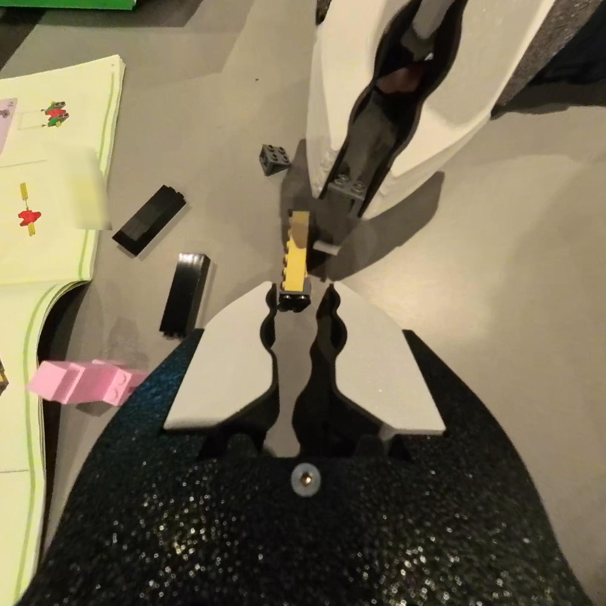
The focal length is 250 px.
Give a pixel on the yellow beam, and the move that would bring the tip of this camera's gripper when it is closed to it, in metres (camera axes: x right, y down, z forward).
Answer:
(296, 252), offset (-0.003, -0.018, -0.006)

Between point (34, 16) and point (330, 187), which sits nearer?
point (330, 187)

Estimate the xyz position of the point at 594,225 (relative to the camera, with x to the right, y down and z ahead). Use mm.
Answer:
(169, -45, 147)

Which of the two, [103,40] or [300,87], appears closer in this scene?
[300,87]

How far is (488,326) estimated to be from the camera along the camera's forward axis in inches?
5.37

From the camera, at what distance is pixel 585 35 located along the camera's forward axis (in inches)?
5.94

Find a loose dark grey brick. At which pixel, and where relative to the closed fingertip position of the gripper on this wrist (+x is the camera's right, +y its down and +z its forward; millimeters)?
(275,159), offset (-18, -85, 24)

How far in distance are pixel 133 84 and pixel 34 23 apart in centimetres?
15.5

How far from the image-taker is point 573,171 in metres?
0.158

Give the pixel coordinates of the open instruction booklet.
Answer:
(56, 170)

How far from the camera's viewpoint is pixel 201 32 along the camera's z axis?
224 mm

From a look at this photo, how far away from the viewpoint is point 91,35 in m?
0.235

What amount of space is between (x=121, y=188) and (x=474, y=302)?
24.2 centimetres

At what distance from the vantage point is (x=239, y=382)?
0.074 metres

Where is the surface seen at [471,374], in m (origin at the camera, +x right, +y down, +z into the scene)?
(0.086, 0.037, 0.130)

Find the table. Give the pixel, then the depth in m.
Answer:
(491,262), 0.146 m

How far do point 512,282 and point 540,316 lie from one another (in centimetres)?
2.2

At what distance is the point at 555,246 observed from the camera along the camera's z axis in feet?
0.478

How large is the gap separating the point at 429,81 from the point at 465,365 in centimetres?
12.7

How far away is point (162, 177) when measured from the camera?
7.16 inches

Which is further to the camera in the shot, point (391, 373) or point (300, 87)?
point (300, 87)
